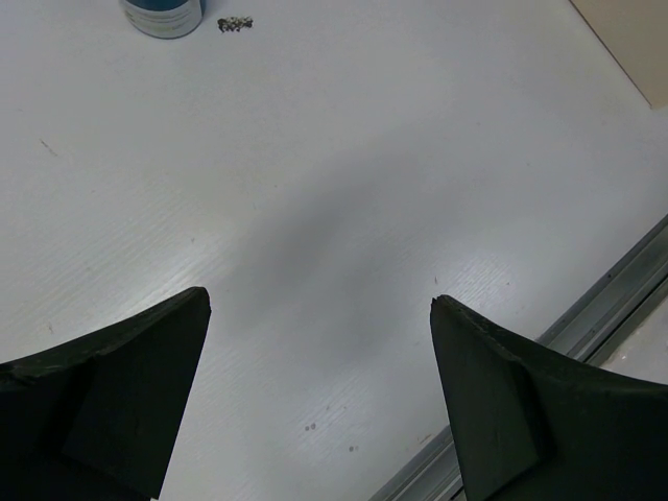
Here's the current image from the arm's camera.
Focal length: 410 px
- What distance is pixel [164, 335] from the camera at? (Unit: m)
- 0.113 meters.
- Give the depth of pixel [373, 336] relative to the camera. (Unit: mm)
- 349 millimeters.
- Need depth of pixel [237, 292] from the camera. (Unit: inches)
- 12.8 inches.
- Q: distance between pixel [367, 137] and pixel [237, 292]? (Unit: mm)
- 171 millimeters.
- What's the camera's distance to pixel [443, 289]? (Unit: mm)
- 364 millimeters.
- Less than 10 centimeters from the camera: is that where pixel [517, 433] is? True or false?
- True.
